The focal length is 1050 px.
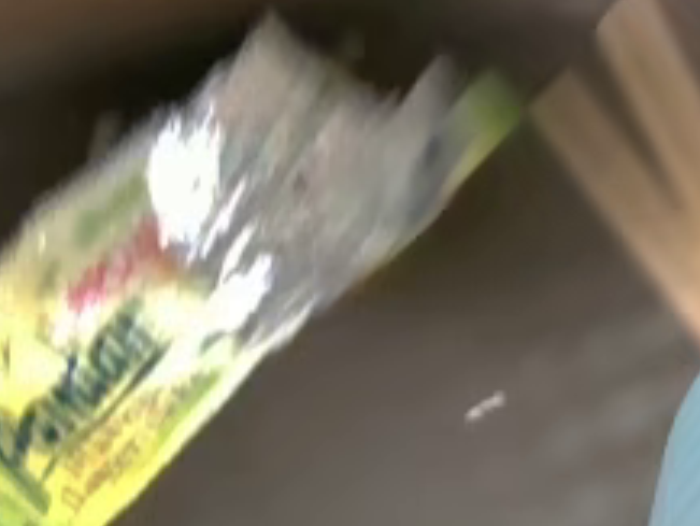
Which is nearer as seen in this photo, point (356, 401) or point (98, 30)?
point (356, 401)

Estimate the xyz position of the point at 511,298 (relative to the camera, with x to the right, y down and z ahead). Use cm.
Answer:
(4.0, 0.9, 26.0)

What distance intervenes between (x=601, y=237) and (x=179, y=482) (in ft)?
0.378

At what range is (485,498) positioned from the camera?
250mm

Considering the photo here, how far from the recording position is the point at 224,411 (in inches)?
10.04

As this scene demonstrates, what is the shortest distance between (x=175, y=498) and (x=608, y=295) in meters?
0.111

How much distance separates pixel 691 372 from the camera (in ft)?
0.840

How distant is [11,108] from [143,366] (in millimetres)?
70

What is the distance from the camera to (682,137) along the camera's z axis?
268 millimetres

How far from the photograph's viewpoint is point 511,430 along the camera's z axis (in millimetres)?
254

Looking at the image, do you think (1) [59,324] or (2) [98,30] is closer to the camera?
(1) [59,324]

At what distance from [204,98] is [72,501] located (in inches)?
3.81

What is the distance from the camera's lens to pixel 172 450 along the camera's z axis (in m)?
0.246

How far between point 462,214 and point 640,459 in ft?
0.248

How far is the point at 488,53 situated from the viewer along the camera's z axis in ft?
0.897

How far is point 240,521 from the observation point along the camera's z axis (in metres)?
0.249

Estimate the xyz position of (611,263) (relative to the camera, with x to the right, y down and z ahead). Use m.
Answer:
(0.066, 0.000, 0.262)

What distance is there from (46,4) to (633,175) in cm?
14.8

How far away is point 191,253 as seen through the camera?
0.245 meters

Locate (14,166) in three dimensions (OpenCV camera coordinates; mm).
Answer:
(-73, -22, 266)
